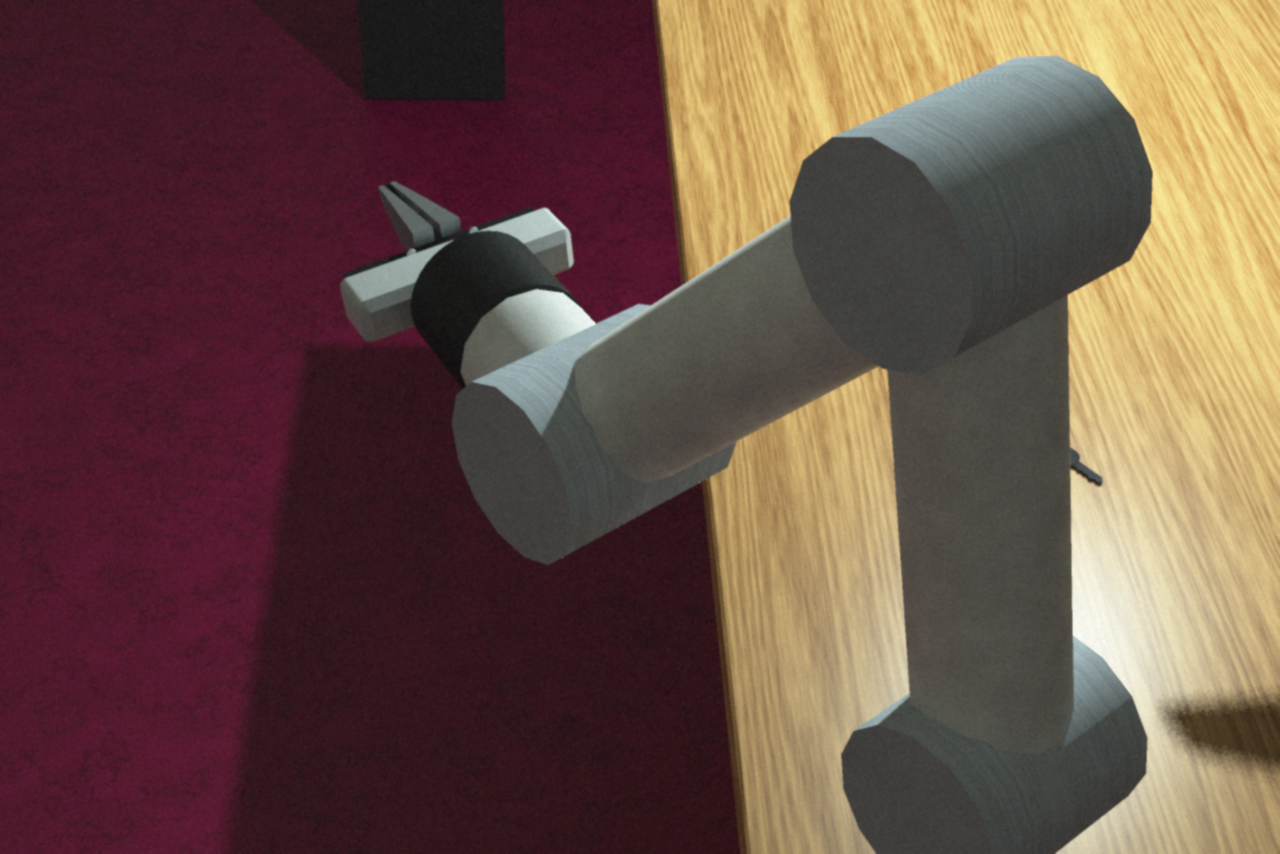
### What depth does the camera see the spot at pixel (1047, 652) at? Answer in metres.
Roughly 0.69 meters.

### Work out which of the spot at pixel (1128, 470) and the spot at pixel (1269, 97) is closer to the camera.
The spot at pixel (1128, 470).

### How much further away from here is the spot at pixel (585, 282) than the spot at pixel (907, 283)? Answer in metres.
Roughly 1.98 meters.

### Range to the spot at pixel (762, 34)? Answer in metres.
Roughly 1.65 meters.

